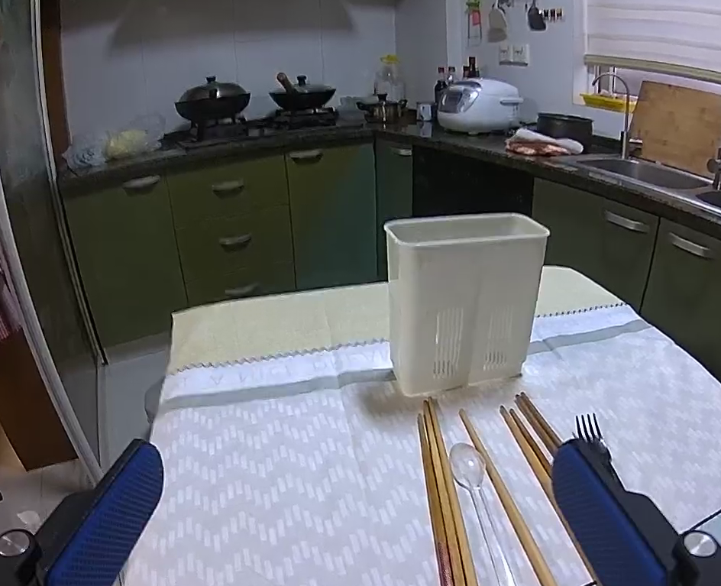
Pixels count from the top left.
Pick the farther one: the surface at x=501, y=305 or the surface at x=349, y=216. Tell me briefly.

It would be the surface at x=349, y=216.

quick q: the surface at x=134, y=33 under 0.8 m from the cam? Return a boolean.

False

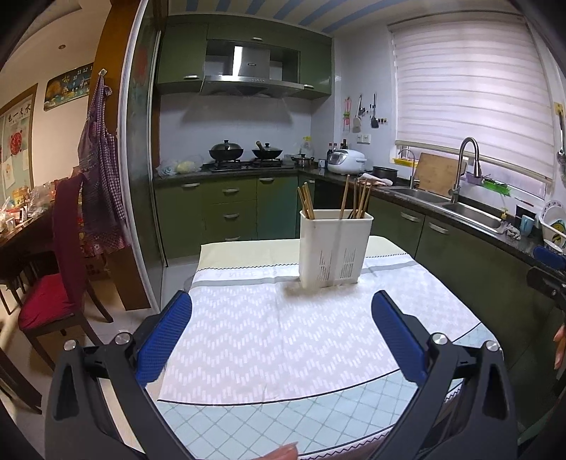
Pick the farther one: the surface at x=147, y=207 or the surface at x=265, y=93. Tell me briefly.

It would be the surface at x=265, y=93.

quick q: the surface at x=291, y=369 under 0.19 m from the cam? Return a boolean.

False

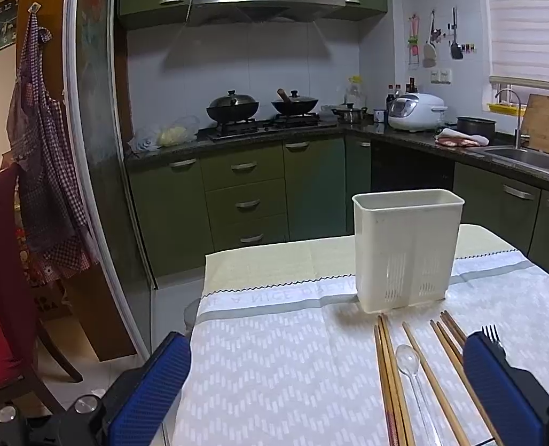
Pick the farther one: the surface at x=516, y=23 or the surface at x=280, y=237. Tell me briefly.

It would be the surface at x=280, y=237.

quick q: the surface at x=82, y=311 under 0.5 m from the cam? Return a boolean.

False

